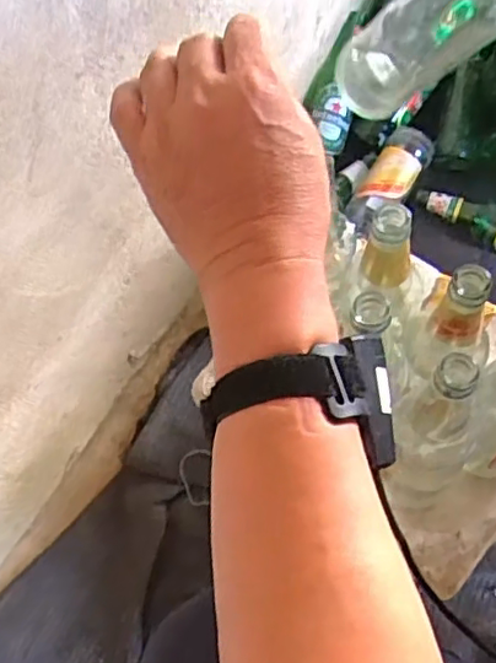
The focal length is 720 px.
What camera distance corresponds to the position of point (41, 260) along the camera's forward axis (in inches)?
27.79

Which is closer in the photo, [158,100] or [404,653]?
[404,653]

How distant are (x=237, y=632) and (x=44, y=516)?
2.330 ft

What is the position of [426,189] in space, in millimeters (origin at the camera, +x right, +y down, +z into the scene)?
(255, -202, 1028)

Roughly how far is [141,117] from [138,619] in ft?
2.077

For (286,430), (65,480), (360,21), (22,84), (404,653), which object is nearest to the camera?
(404,653)

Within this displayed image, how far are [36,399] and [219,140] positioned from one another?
1.812 feet

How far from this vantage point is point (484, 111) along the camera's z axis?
0.996 meters

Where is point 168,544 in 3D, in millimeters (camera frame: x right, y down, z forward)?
(-94, 254, 854)

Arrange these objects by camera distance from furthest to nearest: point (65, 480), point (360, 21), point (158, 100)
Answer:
point (360, 21)
point (65, 480)
point (158, 100)

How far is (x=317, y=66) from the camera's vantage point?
105.5 centimetres

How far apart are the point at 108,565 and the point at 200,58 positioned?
2.273ft

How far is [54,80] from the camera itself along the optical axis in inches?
24.09

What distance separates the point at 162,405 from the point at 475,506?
16.59 inches

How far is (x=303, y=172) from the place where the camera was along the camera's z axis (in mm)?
332

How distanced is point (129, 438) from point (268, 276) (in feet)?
2.256

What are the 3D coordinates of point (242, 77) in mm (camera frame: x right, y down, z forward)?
(-2, -110, 320)

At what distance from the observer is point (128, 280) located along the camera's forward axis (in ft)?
2.823

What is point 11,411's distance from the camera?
779 millimetres

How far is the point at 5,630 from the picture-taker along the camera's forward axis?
86.1 cm

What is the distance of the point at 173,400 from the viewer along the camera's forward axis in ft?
3.006

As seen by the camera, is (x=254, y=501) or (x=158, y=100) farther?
(x=158, y=100)
